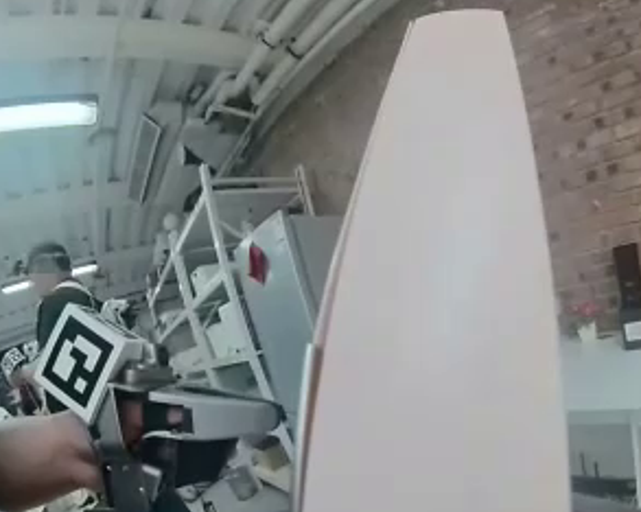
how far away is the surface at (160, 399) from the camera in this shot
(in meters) 0.245 meters
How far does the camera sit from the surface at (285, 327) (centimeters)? 143.2 centimeters
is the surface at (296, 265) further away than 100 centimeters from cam yes
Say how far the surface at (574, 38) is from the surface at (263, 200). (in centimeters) 168.9 centimeters
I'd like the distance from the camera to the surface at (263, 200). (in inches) 80.2 inches
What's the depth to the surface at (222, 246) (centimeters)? 174.1 centimeters
